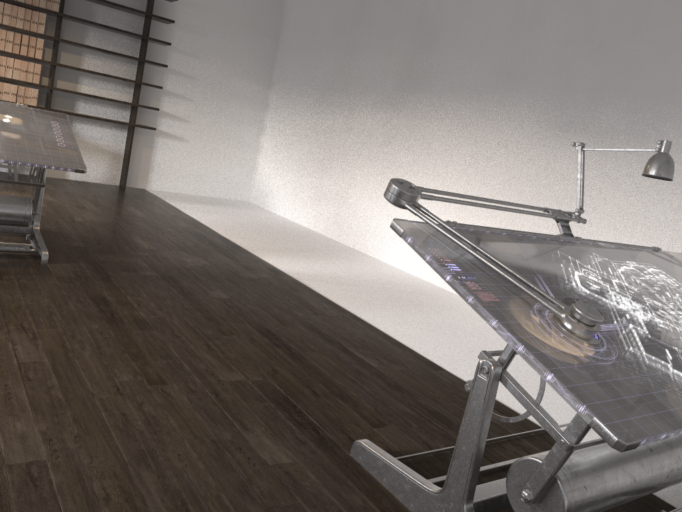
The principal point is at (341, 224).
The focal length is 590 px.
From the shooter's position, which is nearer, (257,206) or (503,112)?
(503,112)

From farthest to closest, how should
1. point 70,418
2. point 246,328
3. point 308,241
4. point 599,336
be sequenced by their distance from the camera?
point 308,241 > point 246,328 > point 70,418 > point 599,336

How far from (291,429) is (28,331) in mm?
1319

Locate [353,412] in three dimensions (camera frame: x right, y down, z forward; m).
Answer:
(0.05, 0.80, 2.54)

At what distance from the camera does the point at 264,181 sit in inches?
330

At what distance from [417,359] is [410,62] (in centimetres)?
366

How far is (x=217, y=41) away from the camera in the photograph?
26.0 feet

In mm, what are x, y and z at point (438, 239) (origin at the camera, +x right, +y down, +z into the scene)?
(309, 46, 1865)

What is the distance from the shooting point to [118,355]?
8.57ft

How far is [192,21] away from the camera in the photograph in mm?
7682

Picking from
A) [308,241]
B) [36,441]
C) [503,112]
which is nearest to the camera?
[36,441]

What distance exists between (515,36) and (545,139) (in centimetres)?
98

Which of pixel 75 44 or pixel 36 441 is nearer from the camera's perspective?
pixel 36 441

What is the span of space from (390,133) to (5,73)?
167 inches

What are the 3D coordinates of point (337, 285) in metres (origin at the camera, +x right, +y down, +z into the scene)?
(-0.03, 0.48, 4.75)

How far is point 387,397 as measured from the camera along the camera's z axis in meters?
2.77

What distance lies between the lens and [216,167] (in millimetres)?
8324

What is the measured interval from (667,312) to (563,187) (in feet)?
8.41

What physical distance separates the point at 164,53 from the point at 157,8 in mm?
539

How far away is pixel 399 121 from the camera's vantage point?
614 cm

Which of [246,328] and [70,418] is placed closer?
[70,418]

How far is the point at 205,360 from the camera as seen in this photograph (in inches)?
109

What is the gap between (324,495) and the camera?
1.90 metres
